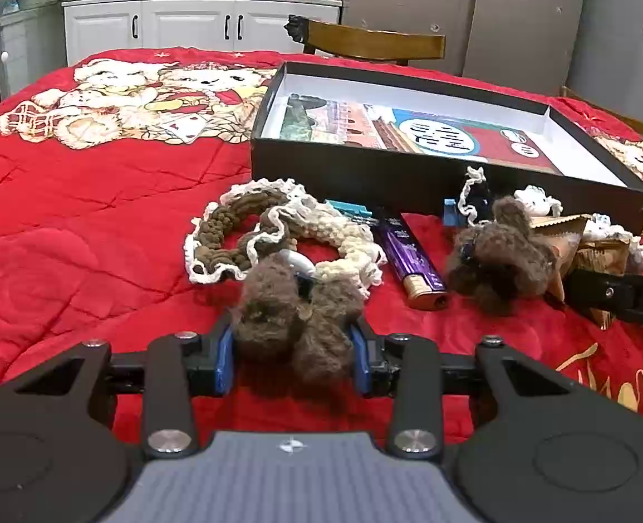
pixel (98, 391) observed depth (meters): 0.075
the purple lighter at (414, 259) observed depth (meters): 0.208
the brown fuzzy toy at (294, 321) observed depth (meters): 0.131
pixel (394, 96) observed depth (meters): 0.410
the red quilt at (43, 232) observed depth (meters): 0.202
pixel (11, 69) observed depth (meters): 1.410
